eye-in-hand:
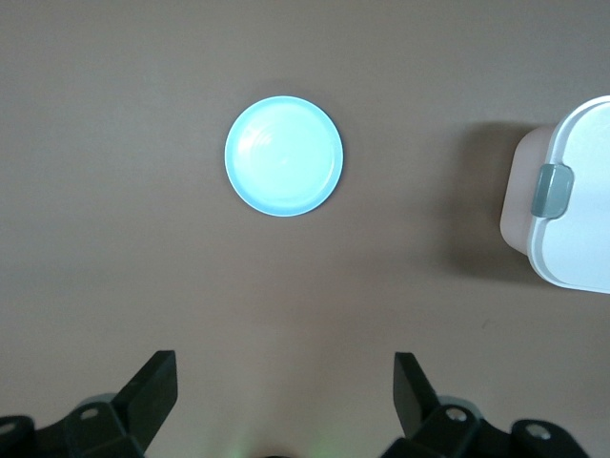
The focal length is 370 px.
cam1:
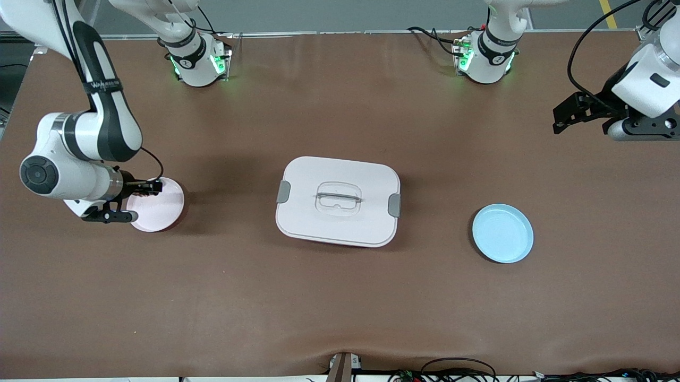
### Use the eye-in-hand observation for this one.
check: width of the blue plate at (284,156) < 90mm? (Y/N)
N

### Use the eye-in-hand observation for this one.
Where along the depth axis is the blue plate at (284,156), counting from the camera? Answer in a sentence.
That's 587mm.

